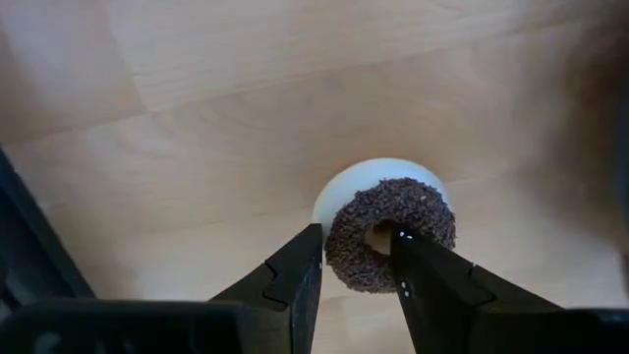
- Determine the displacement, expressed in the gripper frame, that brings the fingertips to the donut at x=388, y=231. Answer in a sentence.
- In the end effector's own frame, reaching the donut at x=388, y=231 takes a move of 1.3 centimetres right, 0.5 centimetres up and 0.5 centimetres back.
